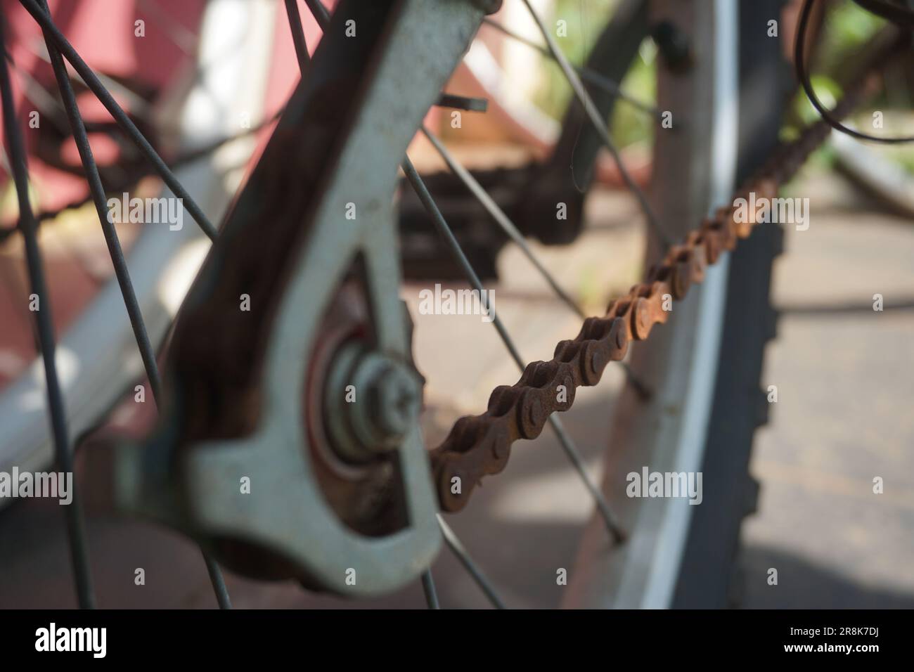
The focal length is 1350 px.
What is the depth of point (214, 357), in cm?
28.7
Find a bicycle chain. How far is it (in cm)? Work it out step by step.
Position in the image: (616, 326)
Opposite edges: (437, 487), (901, 41)
Size in the image = √((901 - 437)² + (487 - 41)²) = 644 px
Actual size ≈ 17.9 cm
Depth = focal length × actual size / size in the image = 1350 × 17.9 / 644 = 37.5 cm
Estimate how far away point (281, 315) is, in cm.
28.2
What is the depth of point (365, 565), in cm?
29.9
